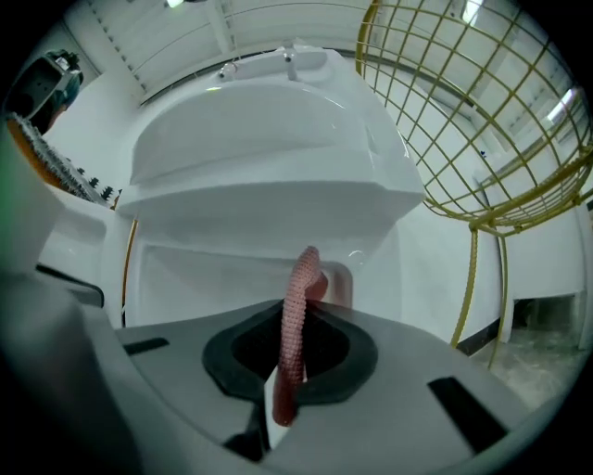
- the cloth located at (299, 288) camera depth: 0.089 m
- measured depth of point (271, 155): 0.066 m
- lens-to-cabinet located at (213, 264) distance: 0.241 m
